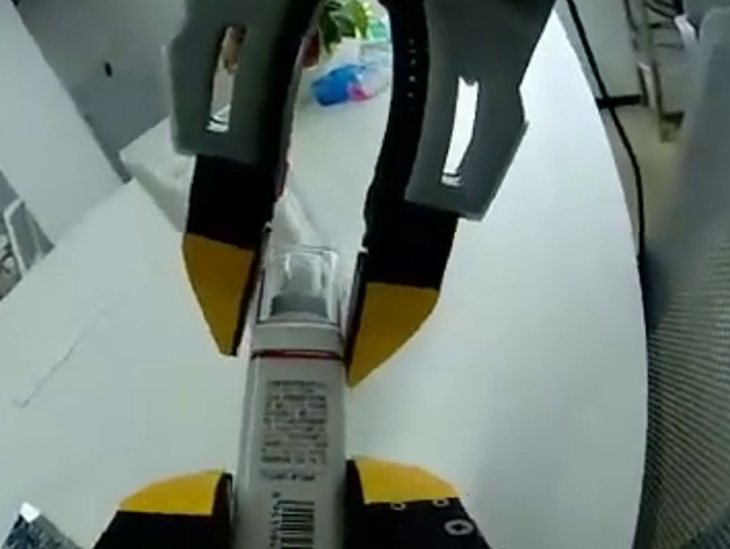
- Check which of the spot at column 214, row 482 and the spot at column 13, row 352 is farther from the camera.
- the spot at column 13, row 352
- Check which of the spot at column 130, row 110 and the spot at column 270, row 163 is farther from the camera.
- the spot at column 130, row 110
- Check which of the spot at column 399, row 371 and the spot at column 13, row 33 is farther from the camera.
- the spot at column 13, row 33
